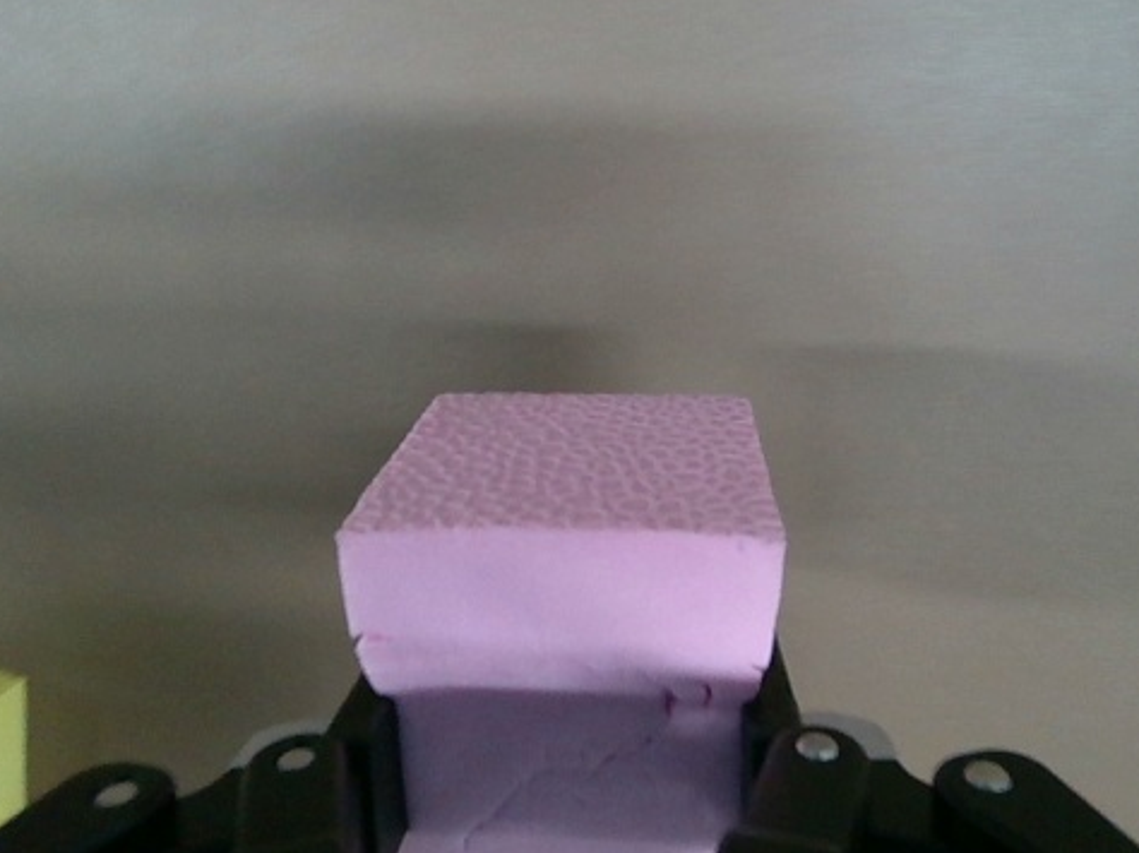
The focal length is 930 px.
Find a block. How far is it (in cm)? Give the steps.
Pixel: (558, 561)
Edge pixels: (356, 645), (770, 645)
Apparent size = 770 - 356 = 414 px
Physical size: about 5.4 cm
Distance = focal length * physical size / apparent size = 930 * 5.4 / 414 = 12.1 cm
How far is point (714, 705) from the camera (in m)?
0.123
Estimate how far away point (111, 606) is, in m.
0.313
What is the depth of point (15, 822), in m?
0.101
